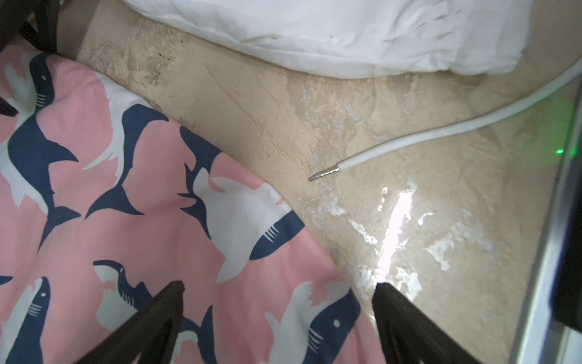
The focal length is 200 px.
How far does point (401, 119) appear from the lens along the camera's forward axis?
0.453ft

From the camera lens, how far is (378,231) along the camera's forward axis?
0.133 metres

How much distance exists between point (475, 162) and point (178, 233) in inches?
8.13

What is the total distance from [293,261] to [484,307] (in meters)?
0.115

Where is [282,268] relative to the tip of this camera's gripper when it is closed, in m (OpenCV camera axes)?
(-0.001, 0.007, 0.043)

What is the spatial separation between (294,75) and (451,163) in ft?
0.393

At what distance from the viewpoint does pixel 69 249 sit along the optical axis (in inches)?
6.36

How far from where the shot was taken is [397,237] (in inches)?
5.16

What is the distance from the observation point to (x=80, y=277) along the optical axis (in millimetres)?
158

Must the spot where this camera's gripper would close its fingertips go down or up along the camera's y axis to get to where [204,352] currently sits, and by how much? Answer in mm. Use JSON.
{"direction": "down", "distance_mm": 61}

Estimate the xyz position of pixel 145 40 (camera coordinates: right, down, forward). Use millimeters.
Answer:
(-118, -110, 174)

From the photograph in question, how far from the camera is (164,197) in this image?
0.512 feet

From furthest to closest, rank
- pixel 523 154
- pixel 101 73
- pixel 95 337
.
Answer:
pixel 101 73, pixel 95 337, pixel 523 154

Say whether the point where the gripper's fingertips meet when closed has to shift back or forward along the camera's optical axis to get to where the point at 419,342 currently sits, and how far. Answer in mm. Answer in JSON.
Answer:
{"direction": "back", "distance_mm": 29}

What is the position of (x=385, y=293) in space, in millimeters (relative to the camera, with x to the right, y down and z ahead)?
(43, 46, 86)

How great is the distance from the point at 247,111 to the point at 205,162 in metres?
0.047

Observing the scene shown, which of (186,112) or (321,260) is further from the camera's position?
(186,112)

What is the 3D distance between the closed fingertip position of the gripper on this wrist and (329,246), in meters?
0.052

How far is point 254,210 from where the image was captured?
14.7cm

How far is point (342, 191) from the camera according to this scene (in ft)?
0.457

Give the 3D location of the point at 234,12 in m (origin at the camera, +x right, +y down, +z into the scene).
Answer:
(-0.034, -0.105, 0.139)

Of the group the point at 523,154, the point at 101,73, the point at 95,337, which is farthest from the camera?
the point at 101,73

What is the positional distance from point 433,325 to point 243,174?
0.122 m

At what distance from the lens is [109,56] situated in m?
0.178

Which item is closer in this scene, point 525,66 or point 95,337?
point 525,66

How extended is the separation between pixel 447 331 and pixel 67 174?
0.971 ft
